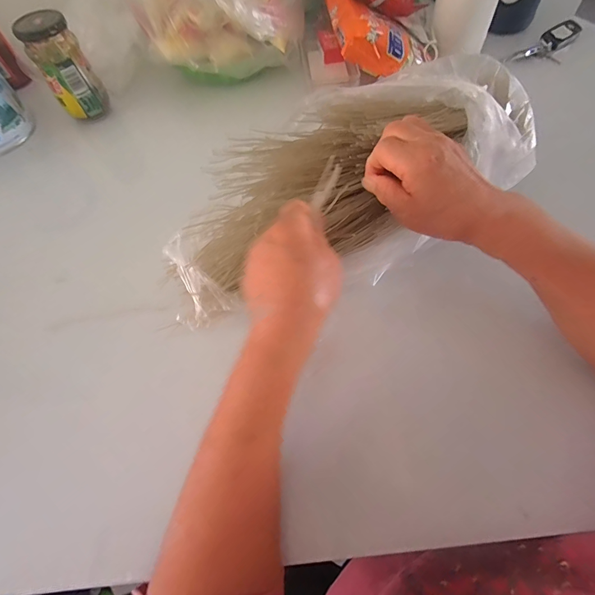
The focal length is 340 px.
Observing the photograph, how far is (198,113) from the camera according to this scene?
551 millimetres

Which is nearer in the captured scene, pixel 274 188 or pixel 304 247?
pixel 304 247

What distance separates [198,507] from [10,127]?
2.021ft

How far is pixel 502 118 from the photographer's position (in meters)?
0.288

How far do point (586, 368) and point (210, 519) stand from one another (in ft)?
1.052

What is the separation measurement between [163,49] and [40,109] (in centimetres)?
26.1

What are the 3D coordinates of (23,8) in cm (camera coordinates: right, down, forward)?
(-45.4, -48.0, 56.3)

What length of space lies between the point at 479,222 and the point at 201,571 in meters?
0.301

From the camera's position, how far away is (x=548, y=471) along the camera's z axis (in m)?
0.305

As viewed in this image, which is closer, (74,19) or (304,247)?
(304,247)

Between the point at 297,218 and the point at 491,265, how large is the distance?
18.7cm

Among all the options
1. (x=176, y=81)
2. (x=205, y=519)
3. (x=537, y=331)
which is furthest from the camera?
(x=176, y=81)

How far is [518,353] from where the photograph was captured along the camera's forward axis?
0.320 metres

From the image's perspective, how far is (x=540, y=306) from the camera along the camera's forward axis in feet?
0.978

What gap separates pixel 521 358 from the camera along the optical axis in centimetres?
32.0

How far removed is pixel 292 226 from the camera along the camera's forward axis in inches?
9.34

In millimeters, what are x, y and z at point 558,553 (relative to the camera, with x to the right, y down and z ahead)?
(190, 186, 246)

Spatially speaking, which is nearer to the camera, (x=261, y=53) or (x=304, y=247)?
(x=304, y=247)

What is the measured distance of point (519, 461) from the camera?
1.042 ft

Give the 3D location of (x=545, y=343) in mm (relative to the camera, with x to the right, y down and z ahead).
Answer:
(224, 41, 306)

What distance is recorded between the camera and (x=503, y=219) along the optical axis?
260 mm

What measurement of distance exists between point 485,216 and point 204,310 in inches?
9.77

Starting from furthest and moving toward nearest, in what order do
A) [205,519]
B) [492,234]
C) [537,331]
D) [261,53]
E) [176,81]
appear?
[176,81] → [261,53] → [537,331] → [492,234] → [205,519]
